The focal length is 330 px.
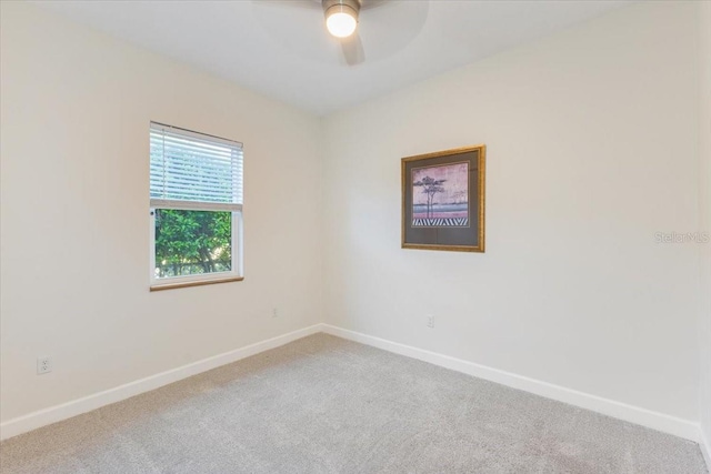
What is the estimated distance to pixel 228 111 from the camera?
3.04 metres

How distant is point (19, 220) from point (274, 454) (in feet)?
6.76

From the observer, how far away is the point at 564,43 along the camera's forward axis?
7.54 feet

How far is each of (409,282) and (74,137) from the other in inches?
111

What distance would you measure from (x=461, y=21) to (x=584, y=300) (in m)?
2.06

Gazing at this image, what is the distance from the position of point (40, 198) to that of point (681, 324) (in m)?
3.99

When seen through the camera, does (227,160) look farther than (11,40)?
Yes

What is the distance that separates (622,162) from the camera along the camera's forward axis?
211 centimetres

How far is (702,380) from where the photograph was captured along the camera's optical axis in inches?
72.4

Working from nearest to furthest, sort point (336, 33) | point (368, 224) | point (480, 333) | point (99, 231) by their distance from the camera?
point (336, 33)
point (99, 231)
point (480, 333)
point (368, 224)

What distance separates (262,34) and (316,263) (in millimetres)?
2410

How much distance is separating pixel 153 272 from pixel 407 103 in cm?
270

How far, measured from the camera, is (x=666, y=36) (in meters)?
1.96

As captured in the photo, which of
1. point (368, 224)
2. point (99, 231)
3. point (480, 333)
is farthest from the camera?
point (368, 224)

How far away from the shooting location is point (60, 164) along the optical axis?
213 cm

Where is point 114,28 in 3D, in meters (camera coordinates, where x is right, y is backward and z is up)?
(-1.65, -2.25, 1.43)

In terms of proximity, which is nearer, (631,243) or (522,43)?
(631,243)

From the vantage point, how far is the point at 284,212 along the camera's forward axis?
359 centimetres

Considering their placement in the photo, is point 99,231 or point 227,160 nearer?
point 99,231

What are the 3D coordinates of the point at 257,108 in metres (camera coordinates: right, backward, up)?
(-0.98, -3.28, 1.29)

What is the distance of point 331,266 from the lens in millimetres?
3918

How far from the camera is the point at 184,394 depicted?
247cm

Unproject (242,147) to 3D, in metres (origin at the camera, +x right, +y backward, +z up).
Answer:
(-1.09, -3.17, 0.87)
